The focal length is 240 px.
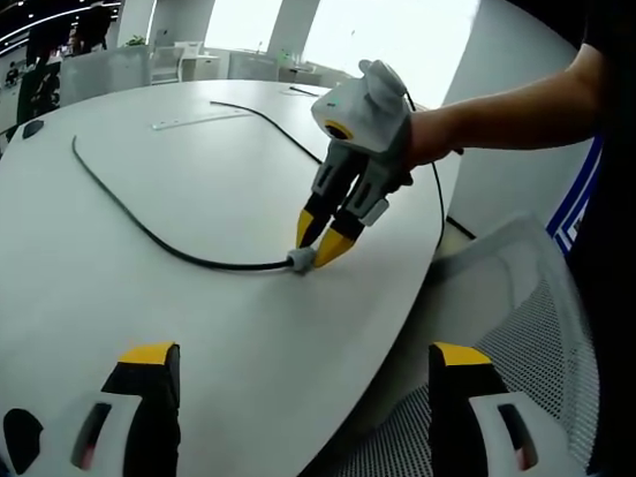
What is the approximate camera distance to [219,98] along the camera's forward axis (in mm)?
700

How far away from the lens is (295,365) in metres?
0.18

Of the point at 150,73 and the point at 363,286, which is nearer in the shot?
the point at 363,286

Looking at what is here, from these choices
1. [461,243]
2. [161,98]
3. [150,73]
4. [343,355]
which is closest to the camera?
[343,355]

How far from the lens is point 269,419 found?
0.460ft

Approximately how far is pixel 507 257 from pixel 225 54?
4.59 m

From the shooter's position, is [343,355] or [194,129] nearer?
[343,355]

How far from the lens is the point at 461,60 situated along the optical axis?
1.61m

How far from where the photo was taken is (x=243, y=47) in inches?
115.32

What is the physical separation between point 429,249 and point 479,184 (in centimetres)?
231.5

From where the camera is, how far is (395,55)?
6.556 ft

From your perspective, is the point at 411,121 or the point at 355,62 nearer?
the point at 411,121

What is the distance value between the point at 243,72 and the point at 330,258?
2.13 m

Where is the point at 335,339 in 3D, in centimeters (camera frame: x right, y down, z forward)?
(1.7, 9.3, 21.1)

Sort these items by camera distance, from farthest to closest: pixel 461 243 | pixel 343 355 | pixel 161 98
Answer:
pixel 461 243, pixel 161 98, pixel 343 355

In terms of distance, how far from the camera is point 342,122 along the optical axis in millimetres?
178

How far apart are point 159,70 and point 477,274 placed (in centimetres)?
387.4

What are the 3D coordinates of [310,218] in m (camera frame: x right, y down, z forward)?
(-0.008, -0.022, 0.260)

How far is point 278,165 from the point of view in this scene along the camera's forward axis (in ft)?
1.39

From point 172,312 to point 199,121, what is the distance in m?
0.50

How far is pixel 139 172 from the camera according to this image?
292 millimetres

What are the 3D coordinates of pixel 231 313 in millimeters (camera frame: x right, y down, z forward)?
(-75, 66, 196)

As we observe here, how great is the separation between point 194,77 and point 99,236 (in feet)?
12.10
